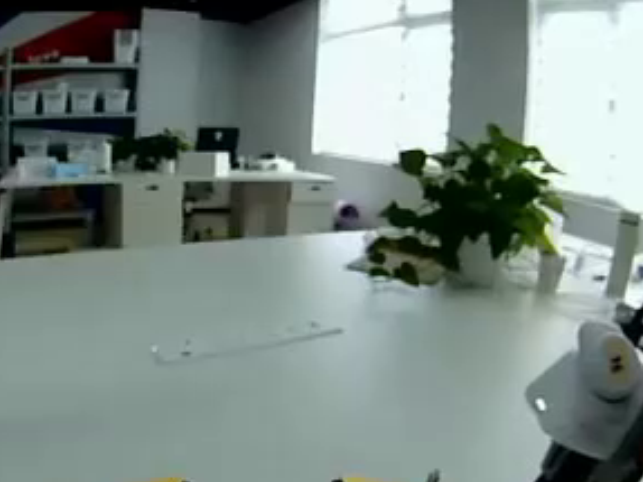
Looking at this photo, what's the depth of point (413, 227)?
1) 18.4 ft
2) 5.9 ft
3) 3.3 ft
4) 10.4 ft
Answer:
3)
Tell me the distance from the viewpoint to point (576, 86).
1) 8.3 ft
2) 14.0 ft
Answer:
1)
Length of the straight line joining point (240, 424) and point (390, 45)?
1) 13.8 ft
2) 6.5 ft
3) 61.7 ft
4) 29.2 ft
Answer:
1)
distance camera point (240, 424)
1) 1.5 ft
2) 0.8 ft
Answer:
1)
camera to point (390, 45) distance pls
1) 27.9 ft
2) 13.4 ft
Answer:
2)
